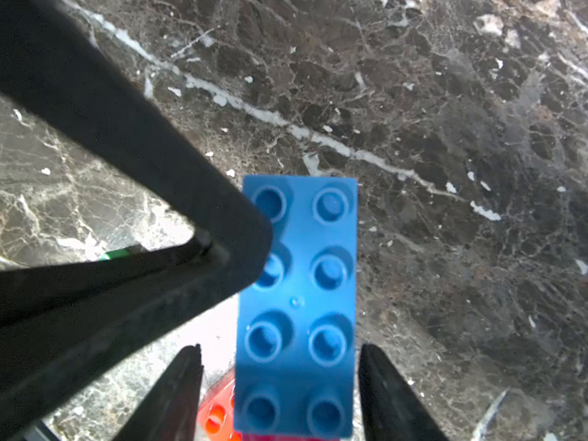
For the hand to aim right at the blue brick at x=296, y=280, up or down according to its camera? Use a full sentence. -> In my own camera frame, to point at the blue brick I have to go up.
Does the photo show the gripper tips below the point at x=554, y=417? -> No.
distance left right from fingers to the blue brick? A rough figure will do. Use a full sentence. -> The arm's lateral step to align the jaws with the blue brick is 4 mm to the right.
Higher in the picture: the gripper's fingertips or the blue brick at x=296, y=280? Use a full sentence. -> The blue brick at x=296, y=280 is higher in the picture.
